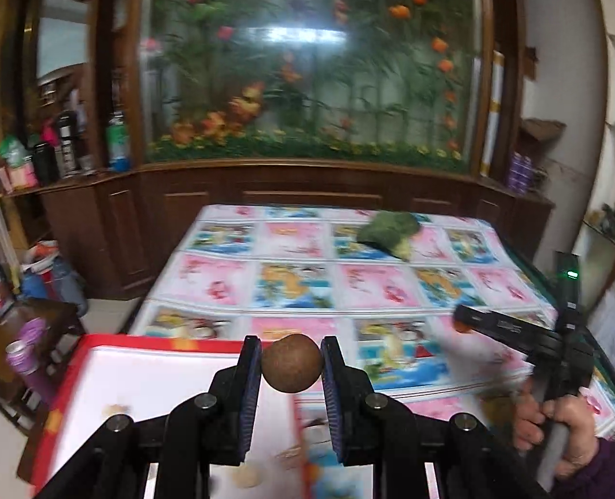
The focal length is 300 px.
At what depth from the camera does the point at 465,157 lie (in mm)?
1426

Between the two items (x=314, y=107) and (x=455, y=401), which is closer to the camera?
(x=455, y=401)

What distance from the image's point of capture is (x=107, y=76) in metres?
1.101

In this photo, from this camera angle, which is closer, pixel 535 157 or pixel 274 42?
pixel 274 42

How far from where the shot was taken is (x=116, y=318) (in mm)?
1332

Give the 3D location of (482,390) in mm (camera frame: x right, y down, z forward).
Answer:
(235, 180, 309)

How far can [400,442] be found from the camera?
60 mm

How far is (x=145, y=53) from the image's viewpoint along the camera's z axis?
1.063 meters

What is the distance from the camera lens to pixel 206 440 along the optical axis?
6.2 cm

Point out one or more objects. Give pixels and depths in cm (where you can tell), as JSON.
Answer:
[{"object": "round brown fruit", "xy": [292, 362], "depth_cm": 10.3}, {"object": "red-rimmed white tray", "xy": [160, 385], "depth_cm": 28.1}, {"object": "large glass aquarium", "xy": [309, 62]}]

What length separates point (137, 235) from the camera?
55.78 inches

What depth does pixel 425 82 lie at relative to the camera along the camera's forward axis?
1269 millimetres

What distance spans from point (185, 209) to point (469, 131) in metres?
1.589

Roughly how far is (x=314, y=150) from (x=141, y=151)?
34.57 inches

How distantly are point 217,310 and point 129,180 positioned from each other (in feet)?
3.996

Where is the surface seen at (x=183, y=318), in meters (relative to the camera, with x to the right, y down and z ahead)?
(-0.177, 0.098, 0.390)

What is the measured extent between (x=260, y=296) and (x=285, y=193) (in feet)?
3.340
